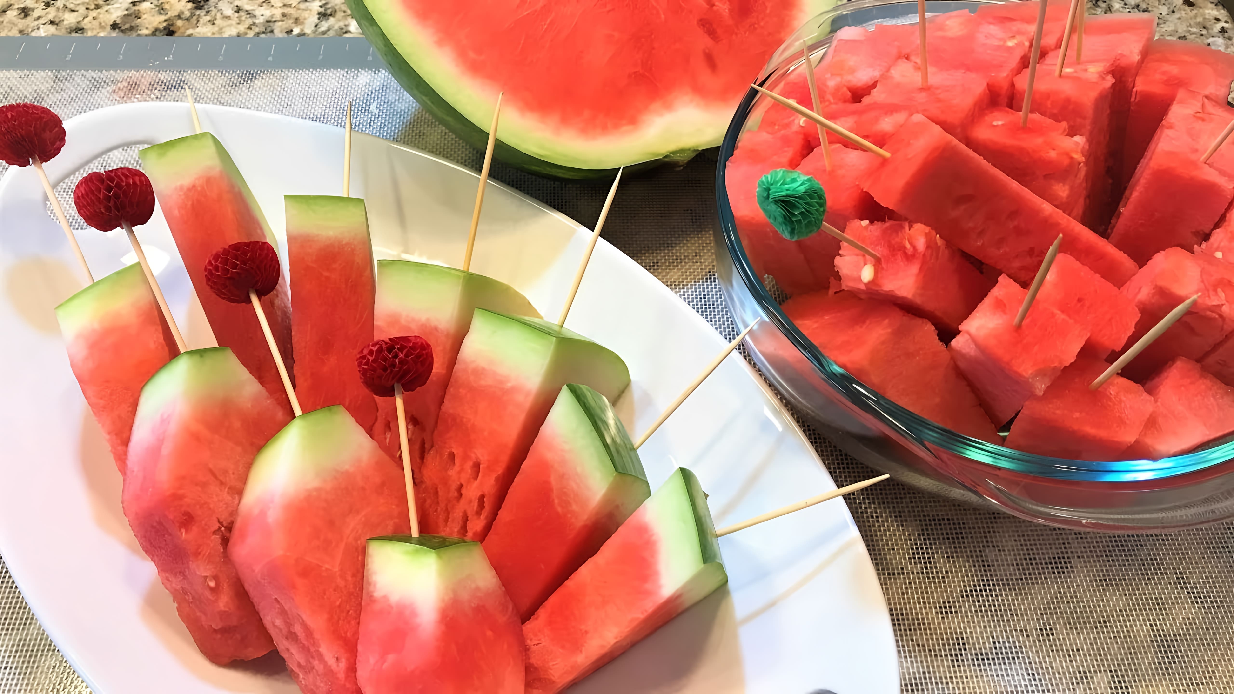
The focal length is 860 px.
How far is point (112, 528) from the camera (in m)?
0.286
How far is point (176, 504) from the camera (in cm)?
25.6
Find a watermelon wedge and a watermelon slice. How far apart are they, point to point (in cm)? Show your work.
Watermelon wedge: at (200, 492), depth ≈ 26.0 cm
Watermelon slice: at (982, 206), depth ≈ 27.0 cm
Offset across the image ≈ 25.6 cm
Depth offset = 27.0 − 26.0 = 1.0 cm
Distance = √(offset across the image² + depth offset²) = √(25.6² + 1.0²) = 25.6 cm
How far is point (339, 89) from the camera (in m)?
0.425
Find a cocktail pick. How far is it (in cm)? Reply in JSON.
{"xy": [395, 382], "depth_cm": 25.8}
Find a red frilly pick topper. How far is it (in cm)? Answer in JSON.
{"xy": [115, 198], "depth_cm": 28.7}
